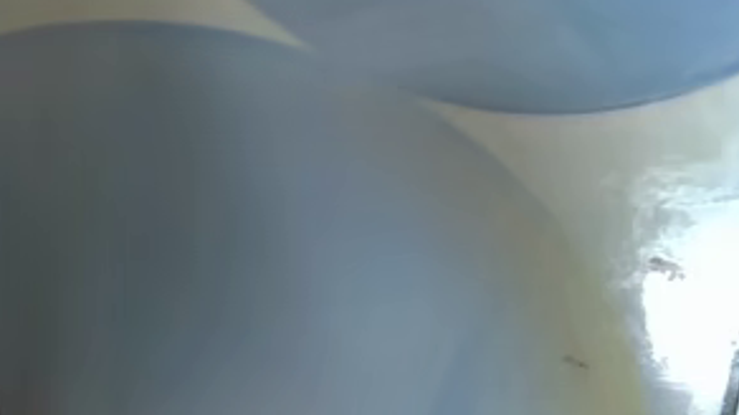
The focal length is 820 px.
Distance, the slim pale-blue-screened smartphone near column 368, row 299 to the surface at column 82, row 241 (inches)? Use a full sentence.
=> In the real scene, the slim pale-blue-screened smartphone near column 368, row 299 and the surface at column 82, row 241 are separated by 1.1 inches, point to point.
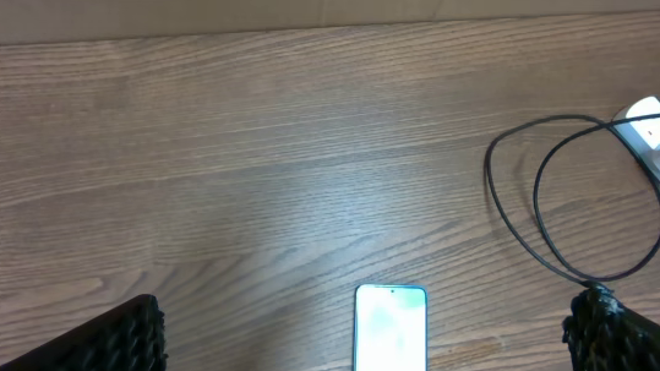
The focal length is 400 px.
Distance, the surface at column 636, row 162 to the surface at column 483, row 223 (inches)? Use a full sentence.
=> In the real scene, the surface at column 636, row 162 and the surface at column 483, row 223 are separated by 9.5 inches, point to point.
